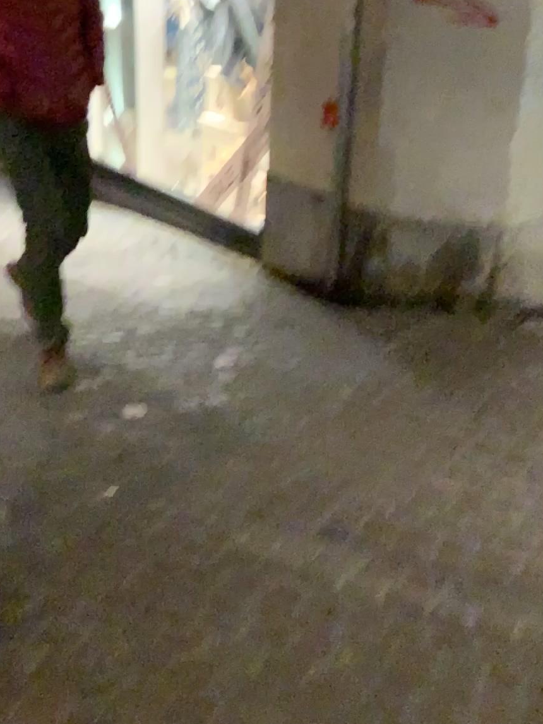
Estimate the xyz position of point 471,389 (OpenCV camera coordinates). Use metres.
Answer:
(0.76, 0.10, 3.73)

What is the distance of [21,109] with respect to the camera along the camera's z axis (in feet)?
11.7

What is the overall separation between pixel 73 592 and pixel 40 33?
2092 mm

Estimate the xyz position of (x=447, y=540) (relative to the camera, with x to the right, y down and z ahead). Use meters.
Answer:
(0.48, 0.48, 2.64)

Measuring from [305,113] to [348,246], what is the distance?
2.33ft

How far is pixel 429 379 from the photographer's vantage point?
3796mm

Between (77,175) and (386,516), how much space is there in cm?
188

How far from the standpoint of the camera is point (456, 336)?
14.1ft

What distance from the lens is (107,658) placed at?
2042 millimetres

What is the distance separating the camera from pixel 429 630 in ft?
7.31

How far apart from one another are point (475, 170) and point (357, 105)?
650 millimetres

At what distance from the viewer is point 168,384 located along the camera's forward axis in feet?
11.9

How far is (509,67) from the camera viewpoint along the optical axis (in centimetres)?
422

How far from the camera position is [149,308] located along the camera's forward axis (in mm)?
4610

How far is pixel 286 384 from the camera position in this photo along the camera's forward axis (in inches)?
145

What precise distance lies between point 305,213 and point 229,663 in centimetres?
327

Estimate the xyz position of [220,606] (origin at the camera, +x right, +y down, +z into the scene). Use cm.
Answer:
(-12, 56, 226)
